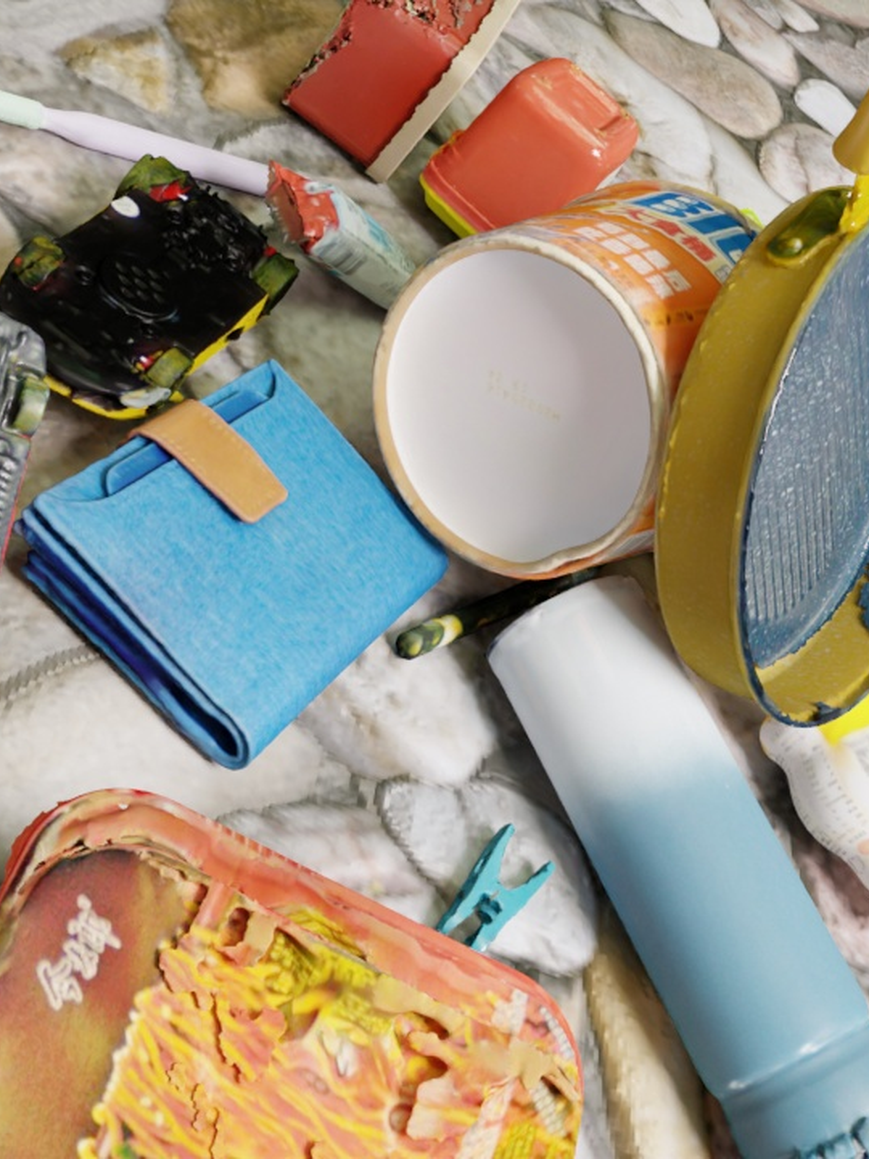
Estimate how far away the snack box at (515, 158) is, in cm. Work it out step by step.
Edge pixels: (452, 232), (602, 87)
Physical size across the view ~ 10.0 cm
Size in the image = sqrt((602 - 452)**2 + (232 - 87)**2) = 209 px
Focal length ~ 1480 px
Depth = focal length * physical size / size in the image = 1480 * 10.0 / 209 = 70.8 cm
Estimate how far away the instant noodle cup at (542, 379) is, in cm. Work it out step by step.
Edge pixels: (565, 208), (565, 577)
Physical size across the view ~ 13.8 cm
Size in the image = 577 - 208 = 369 px
Depth = focal length * physical size / size in the image = 1480 * 13.8 / 369 = 55.3 cm
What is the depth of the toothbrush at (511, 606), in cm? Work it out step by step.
Edge pixels: (392, 650), (623, 563)
Physical size across the view ~ 10.1 cm
Size in the image = sqrt((623 - 392)**2 + (650 - 563)**2) = 247 px
Depth = focal length * physical size / size in the image = 1480 * 10.1 / 247 = 60.5 cm
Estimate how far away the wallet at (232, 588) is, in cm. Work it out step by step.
Edge pixels: (120, 446), (340, 674)
Physical size across the view ~ 10.7 cm
Size in the image = sqrt((340 - 120)**2 + (674 - 446)**2) = 317 px
Depth = focal length * physical size / size in the image = 1480 * 10.7 / 317 = 50.0 cm
